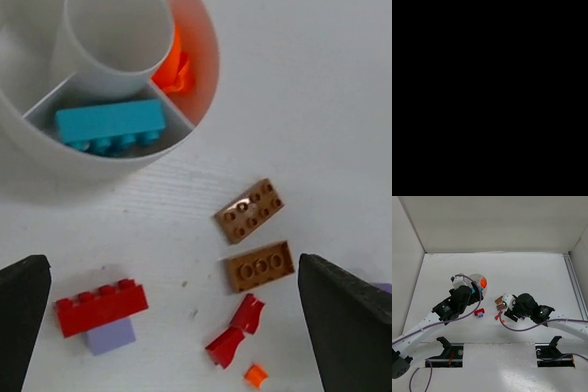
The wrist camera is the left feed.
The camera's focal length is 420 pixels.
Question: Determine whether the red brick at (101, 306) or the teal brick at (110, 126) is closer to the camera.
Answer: The teal brick

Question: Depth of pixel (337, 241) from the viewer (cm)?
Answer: Approximately 42.8 cm

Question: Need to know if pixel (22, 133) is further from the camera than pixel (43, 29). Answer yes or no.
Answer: No

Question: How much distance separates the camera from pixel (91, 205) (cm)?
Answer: Approximately 33.1 cm

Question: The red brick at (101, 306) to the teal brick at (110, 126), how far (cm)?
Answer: Approximately 12.8 cm

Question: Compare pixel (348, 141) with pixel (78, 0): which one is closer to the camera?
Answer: Pixel (78, 0)

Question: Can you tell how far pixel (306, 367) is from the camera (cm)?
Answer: Approximately 39.2 cm

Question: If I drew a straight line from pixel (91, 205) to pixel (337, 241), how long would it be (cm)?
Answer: Approximately 25.0 cm

